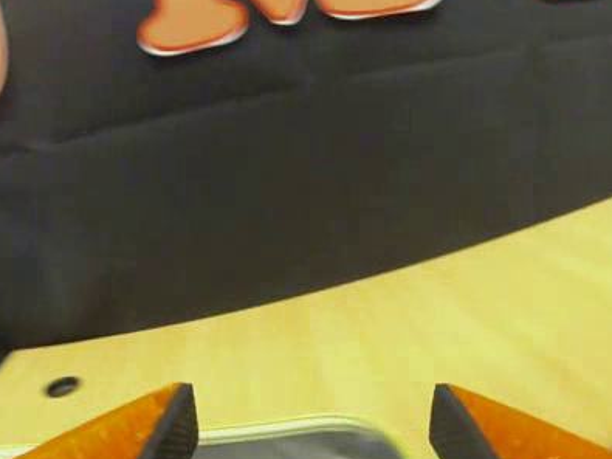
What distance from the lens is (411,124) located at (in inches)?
25.53

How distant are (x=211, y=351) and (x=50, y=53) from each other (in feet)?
1.59

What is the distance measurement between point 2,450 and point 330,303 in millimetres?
481

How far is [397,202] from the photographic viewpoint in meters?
0.70

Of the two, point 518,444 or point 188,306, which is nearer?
point 518,444

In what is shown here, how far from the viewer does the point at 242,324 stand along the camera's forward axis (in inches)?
27.16

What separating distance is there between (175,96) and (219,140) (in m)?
0.09

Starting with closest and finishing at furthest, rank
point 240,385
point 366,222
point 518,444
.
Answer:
1. point 518,444
2. point 240,385
3. point 366,222

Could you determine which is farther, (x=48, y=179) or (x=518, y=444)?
(x=48, y=179)

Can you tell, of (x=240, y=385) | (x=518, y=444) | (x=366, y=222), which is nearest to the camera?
(x=518, y=444)

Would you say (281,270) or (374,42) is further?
(281,270)

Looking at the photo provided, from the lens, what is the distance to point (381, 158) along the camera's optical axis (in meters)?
0.67

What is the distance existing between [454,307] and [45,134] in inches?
23.00

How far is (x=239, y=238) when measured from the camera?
688mm

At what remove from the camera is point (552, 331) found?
19.37 inches

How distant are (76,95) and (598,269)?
0.72 metres

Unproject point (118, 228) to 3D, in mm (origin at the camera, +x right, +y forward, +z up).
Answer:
(-259, 652, -3)

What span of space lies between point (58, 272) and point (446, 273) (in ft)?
1.87

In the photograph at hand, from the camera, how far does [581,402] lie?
0.37 m

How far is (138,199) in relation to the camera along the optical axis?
2.090 ft

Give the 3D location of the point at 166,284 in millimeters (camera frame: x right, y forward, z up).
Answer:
(-204, 706, -95)

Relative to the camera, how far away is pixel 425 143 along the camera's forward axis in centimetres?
66.4

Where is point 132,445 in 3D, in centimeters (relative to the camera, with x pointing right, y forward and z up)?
(-4.3, 10.9, -6.3)
